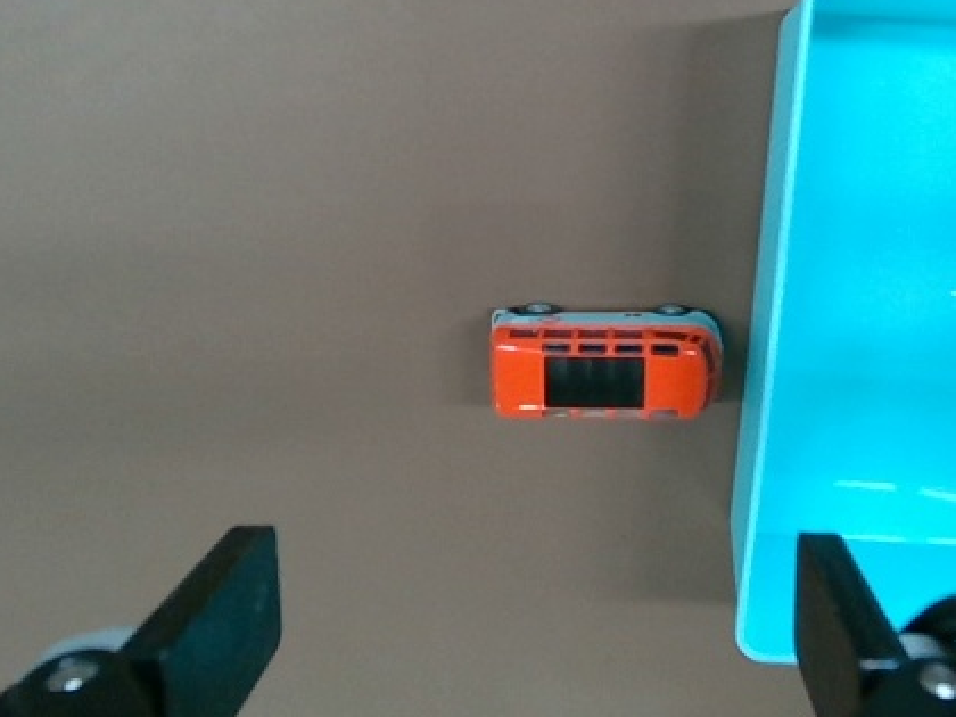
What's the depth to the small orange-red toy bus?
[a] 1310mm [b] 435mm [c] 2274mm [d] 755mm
b
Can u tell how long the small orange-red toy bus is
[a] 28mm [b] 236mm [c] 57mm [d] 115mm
d
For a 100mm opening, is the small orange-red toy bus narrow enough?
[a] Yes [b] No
a
